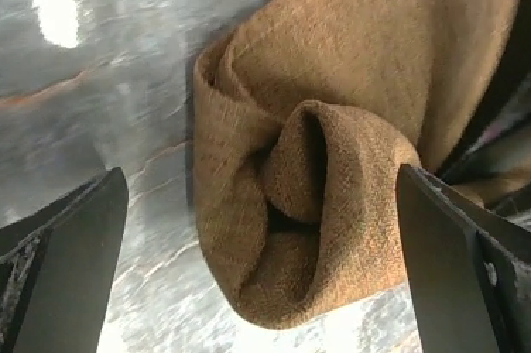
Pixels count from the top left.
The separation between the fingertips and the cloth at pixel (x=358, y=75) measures 7.8 cm.
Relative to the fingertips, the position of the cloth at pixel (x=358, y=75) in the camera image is higher.
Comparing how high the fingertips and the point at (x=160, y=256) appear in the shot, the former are higher.
